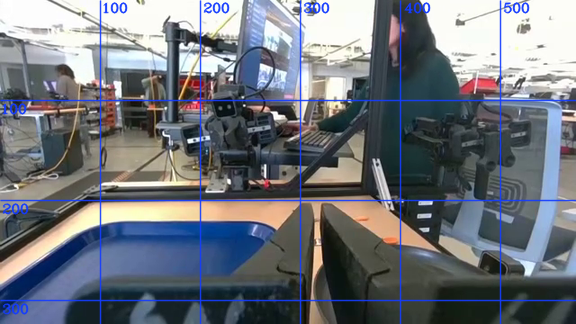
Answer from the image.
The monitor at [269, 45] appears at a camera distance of 1072 millimetres.
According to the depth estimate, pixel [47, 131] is 3243 millimetres from the camera.
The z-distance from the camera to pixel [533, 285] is 35 millimetres.
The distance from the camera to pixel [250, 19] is 910 millimetres.
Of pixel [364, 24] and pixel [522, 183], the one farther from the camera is pixel [364, 24].
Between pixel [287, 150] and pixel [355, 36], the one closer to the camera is pixel [287, 150].
